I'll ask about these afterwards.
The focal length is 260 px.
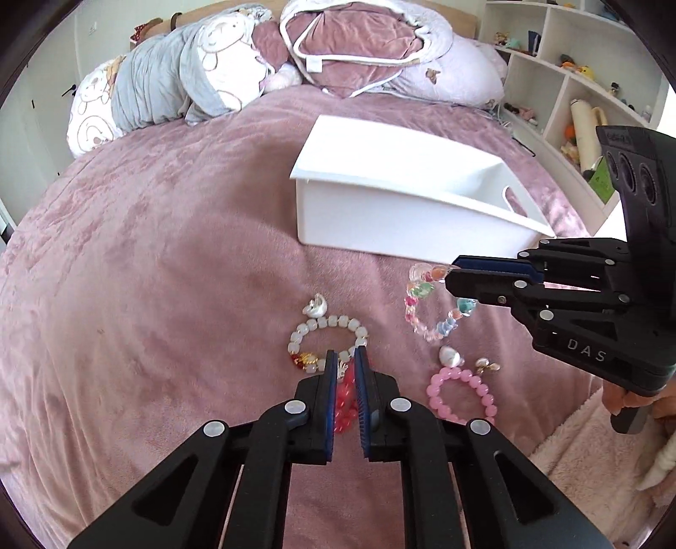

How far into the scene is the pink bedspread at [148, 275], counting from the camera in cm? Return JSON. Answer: {"result_cm": 21.2}
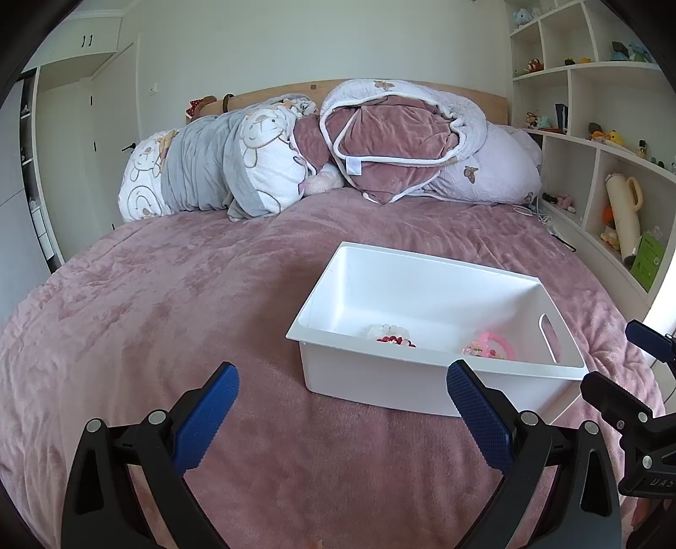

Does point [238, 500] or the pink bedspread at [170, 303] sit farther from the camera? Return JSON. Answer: {"result": "pink bedspread at [170, 303]"}
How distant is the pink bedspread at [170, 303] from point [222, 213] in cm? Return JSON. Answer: {"result_cm": 59.2}
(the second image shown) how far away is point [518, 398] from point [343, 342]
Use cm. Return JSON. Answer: {"result_cm": 18.3}
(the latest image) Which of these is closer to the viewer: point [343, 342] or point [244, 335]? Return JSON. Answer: {"result": "point [343, 342]"}
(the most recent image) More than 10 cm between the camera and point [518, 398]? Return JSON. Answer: {"result": true}
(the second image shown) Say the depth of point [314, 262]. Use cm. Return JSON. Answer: {"result_cm": 45.2}
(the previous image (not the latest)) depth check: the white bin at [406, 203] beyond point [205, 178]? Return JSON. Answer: {"result": false}
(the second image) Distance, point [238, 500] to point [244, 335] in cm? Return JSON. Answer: {"result_cm": 19.2}
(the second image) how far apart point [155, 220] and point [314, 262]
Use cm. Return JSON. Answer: {"result_cm": 86.8}
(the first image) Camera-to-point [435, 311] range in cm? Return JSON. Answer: {"result_cm": 26.2}
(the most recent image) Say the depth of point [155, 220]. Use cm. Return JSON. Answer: {"result_cm": 85.4}
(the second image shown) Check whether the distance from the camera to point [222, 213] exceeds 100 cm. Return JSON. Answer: {"result": false}
